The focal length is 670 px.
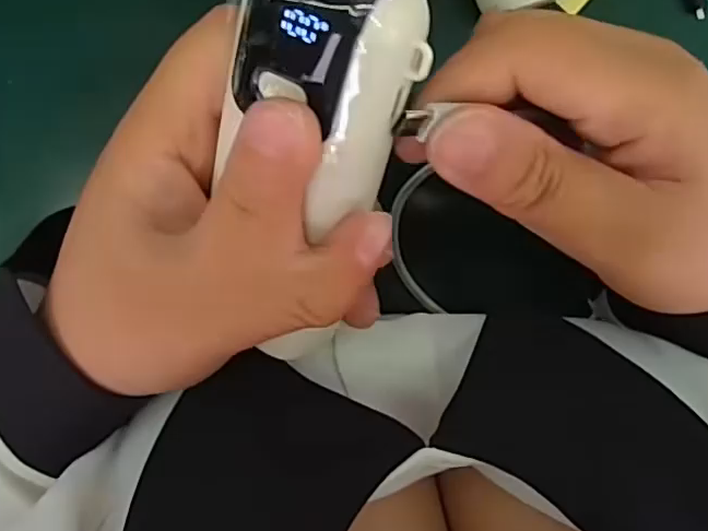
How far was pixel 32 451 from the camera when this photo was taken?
0.186m

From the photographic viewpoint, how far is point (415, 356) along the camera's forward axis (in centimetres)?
21.4

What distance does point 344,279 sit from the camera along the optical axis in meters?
0.150

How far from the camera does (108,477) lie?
182 mm

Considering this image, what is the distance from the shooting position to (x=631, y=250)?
14.2cm

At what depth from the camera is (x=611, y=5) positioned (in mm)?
269

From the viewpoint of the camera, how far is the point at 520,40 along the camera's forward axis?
0.140 meters

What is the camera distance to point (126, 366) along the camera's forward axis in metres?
0.163
